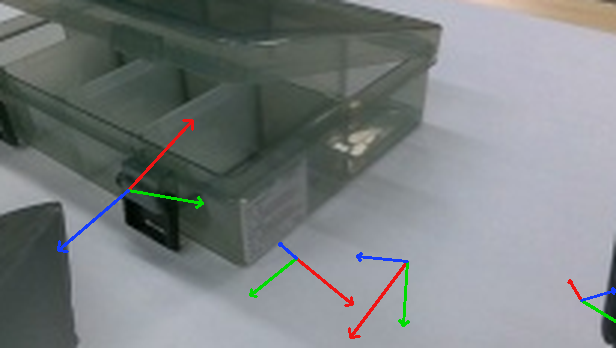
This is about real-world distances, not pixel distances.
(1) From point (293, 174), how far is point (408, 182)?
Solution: 0.062 meters or so.
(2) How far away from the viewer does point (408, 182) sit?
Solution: That's 0.269 meters.
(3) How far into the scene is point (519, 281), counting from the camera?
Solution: Approximately 0.220 meters.
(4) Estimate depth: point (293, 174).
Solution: About 0.228 meters from the camera.
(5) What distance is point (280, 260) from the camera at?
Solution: 0.233 meters from the camera.
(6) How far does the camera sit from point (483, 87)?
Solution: Point (483, 87) sits about 0.333 meters away.
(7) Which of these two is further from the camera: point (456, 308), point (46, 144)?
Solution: point (46, 144)
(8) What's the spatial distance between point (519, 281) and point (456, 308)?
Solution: Somewhere around 0.026 meters.
